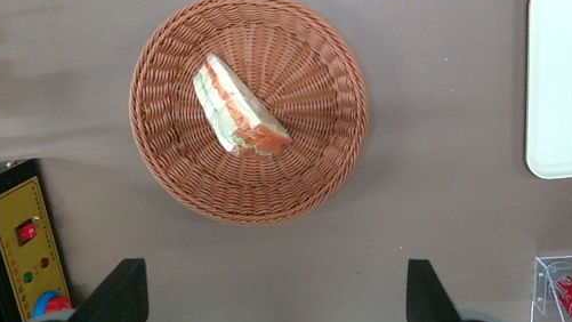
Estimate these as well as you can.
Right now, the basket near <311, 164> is 435 millimeters from the gripper tips.
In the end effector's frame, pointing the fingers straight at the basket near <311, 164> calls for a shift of 11 millimeters to the right and 74 millimeters down.
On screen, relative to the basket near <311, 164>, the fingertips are lower.
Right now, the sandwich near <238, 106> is 343 millimeters from the gripper tips.
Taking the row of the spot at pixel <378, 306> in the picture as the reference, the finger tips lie above it.
